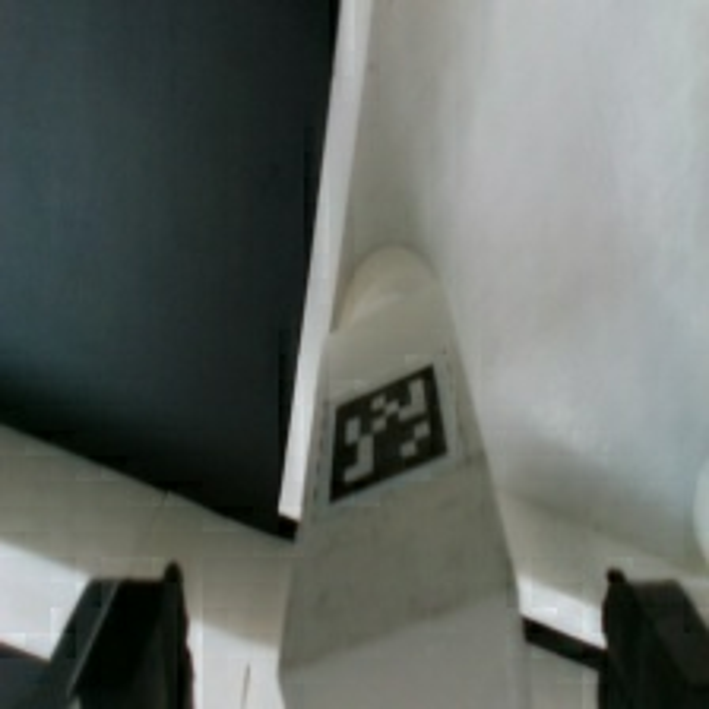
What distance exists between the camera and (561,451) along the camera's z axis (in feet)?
0.494

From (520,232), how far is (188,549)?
112mm

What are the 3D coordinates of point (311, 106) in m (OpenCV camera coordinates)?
(-0.013, -0.037, 0.135)

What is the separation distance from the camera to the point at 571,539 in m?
0.151

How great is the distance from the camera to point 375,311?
4.62 inches

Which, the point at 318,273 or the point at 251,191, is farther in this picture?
the point at 251,191

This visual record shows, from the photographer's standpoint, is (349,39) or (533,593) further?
(533,593)

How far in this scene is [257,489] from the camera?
0.529ft

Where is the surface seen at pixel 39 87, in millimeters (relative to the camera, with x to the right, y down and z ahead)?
(-87, -40, 136)

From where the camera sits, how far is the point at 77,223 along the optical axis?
14.4 centimetres

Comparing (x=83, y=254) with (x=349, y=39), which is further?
(x=83, y=254)

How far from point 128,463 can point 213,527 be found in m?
0.030

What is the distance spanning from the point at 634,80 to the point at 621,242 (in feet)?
0.078

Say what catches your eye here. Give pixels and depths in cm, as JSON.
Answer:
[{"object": "tabletop", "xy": [555, 286], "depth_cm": 14.0}, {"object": "tagged leg", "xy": [390, 432], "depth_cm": 8.6}]

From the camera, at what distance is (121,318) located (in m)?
0.151

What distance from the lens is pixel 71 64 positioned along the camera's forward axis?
0.442ft

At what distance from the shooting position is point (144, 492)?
6.34 inches
